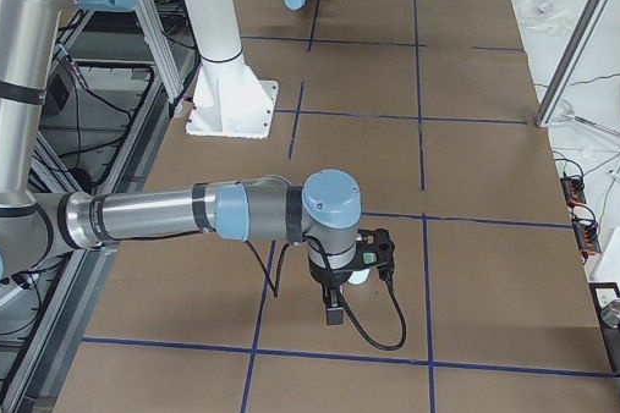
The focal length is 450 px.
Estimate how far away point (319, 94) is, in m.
1.540
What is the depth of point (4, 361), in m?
1.737
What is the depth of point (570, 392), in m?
0.973
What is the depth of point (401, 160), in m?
1.363
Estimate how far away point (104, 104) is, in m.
2.562
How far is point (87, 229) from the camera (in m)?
0.716
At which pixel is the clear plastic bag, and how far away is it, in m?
(542, 14), 1.962 m
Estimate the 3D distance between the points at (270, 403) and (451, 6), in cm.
169.3
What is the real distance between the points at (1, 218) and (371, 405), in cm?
73.9
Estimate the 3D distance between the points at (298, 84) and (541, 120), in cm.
80.1
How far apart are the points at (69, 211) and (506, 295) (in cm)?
94.5
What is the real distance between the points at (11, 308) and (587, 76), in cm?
250.7
